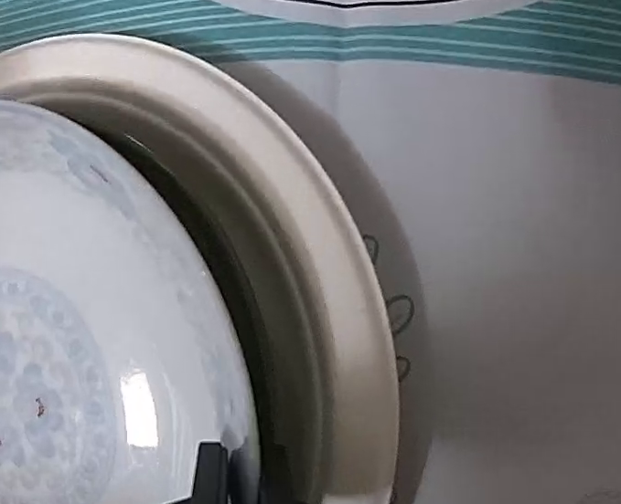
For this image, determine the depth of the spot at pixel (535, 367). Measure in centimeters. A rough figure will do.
13 centimeters.

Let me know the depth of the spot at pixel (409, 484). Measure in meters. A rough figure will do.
0.14 meters.

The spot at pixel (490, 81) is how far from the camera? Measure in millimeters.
140 millimeters.

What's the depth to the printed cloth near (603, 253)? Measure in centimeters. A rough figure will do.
13 centimeters.

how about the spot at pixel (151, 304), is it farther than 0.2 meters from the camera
No.

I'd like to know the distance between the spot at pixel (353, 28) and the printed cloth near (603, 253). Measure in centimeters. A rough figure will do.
9 centimeters.

